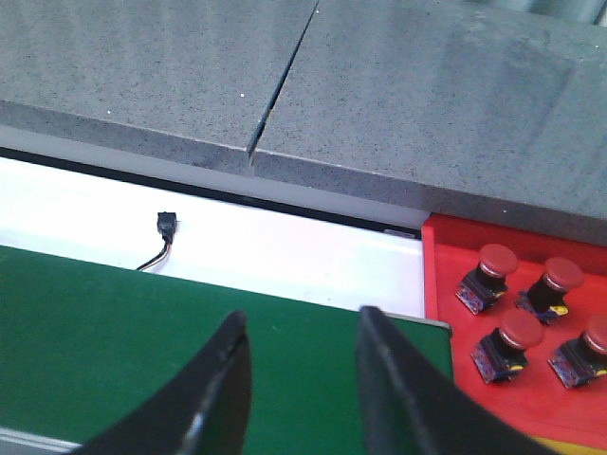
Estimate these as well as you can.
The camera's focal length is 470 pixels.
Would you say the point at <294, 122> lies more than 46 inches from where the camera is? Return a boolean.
False
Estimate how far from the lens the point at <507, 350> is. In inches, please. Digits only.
16.4
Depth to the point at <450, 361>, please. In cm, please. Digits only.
38.9
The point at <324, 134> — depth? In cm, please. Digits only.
55.5
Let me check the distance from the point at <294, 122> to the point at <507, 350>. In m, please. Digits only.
0.334
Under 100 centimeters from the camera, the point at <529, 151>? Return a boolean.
True
